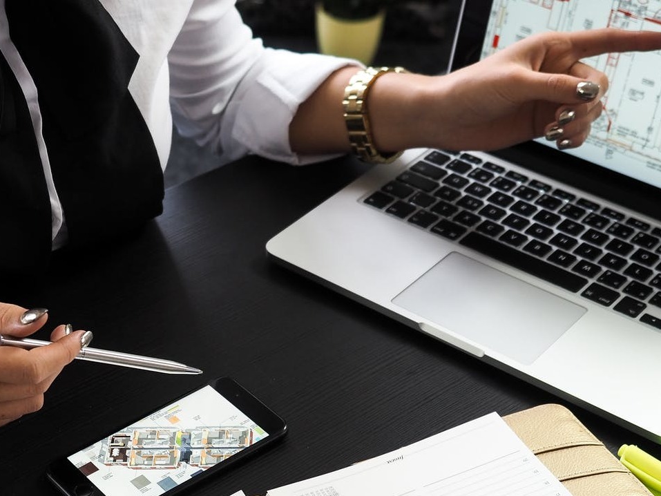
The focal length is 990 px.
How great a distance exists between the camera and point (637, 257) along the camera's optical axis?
3.06 feet

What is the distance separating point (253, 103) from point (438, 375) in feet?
1.37

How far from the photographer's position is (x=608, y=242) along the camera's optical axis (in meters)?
0.95

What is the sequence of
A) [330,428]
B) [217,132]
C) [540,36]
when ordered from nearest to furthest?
[330,428] < [540,36] < [217,132]

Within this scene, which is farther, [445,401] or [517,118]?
[517,118]

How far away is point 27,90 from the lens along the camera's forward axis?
0.84 metres

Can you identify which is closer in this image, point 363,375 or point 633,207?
point 363,375

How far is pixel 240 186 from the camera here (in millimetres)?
1057

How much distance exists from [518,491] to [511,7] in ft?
1.73

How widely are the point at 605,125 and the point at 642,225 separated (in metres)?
0.11

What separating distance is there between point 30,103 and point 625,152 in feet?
1.86

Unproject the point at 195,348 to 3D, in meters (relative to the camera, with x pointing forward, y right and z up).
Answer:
(0.84, -0.12, -0.09)

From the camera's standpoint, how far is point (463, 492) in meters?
0.70

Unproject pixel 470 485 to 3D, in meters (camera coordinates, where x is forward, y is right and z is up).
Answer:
(0.71, 0.10, -0.17)

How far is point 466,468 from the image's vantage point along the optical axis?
2.38ft

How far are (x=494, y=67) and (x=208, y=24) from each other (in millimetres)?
304

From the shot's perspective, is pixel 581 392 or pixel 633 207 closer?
pixel 581 392

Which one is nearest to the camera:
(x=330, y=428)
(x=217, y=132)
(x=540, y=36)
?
(x=330, y=428)

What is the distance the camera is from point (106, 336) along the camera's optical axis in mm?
841

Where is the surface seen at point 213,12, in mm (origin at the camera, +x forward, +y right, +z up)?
(1052, -125, 252)

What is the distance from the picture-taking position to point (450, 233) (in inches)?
38.3

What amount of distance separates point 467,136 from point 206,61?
0.98 ft

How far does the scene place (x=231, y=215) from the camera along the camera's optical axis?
1011 mm
